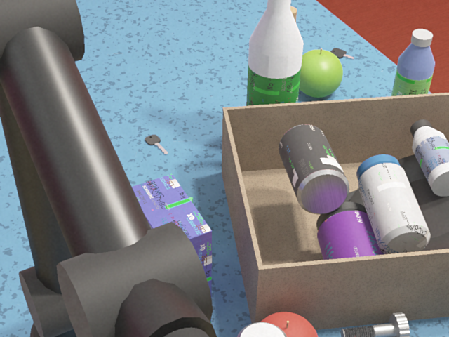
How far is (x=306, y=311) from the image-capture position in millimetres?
897

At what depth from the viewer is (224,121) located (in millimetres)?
1056

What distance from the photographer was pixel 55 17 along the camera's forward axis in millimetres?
605

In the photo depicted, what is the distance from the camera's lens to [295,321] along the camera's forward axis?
845 mm

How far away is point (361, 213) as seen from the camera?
946mm

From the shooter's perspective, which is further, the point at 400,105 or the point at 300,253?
the point at 400,105

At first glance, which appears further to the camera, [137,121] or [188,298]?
[137,121]

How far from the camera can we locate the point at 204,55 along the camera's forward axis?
4.529 feet

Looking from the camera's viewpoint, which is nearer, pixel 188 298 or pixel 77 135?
pixel 188 298

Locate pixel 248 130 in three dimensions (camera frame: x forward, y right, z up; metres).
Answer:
(1.086, 0.035, 0.055)

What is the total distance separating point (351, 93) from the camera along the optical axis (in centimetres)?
129.9

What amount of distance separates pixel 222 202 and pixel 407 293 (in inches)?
12.03

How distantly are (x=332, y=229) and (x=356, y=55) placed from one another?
54.7 centimetres

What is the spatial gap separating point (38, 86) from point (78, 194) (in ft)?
0.308

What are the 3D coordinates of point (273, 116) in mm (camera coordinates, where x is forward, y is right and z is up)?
(1076, 69, 73)

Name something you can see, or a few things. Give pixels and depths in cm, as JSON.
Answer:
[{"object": "key", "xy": [155, 142], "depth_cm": 118.5}, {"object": "bottle", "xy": [432, 155], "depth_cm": 101.1}]

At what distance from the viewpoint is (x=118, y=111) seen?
1.247m

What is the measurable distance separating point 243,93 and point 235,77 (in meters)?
0.048
